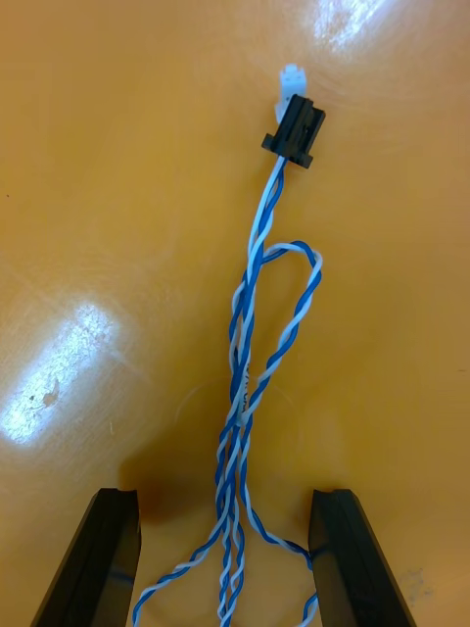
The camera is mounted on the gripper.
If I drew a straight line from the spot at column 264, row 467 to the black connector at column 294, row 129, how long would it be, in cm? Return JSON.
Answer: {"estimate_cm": 8.0}
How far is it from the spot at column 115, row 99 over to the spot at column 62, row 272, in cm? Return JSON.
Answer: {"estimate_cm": 4.0}
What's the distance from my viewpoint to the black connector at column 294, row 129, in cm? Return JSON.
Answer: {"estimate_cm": 7.0}
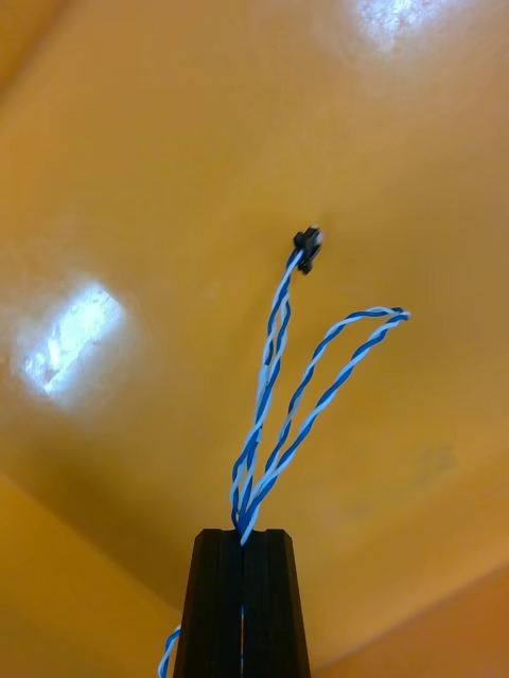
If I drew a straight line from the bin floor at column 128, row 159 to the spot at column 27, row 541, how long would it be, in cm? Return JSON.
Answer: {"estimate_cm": 16.1}
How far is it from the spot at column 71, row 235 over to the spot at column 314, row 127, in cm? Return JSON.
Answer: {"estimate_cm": 8.9}
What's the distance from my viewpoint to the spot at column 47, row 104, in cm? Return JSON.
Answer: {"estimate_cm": 13.3}
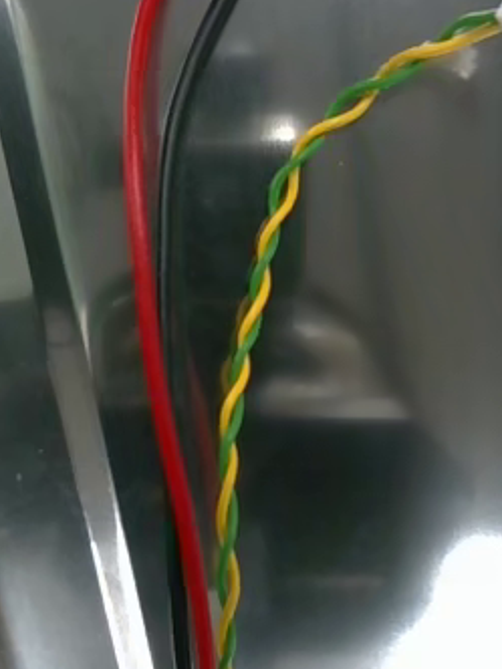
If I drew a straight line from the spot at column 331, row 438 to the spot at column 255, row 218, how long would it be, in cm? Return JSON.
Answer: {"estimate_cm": 3.1}
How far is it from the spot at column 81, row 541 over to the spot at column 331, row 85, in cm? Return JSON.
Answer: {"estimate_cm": 6.8}
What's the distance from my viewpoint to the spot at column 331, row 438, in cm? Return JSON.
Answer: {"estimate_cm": 10.8}
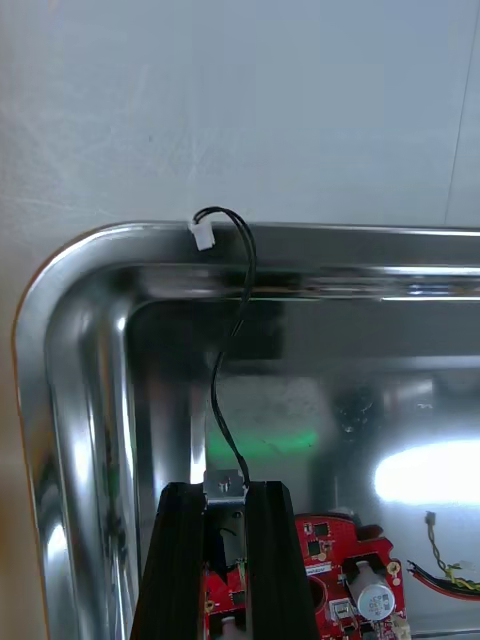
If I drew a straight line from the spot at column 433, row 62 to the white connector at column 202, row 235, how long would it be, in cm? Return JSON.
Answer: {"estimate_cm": 10.4}
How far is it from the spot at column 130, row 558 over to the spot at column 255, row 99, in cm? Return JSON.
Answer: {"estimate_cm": 18.8}
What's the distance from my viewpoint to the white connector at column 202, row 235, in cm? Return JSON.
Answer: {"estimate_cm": 10.9}
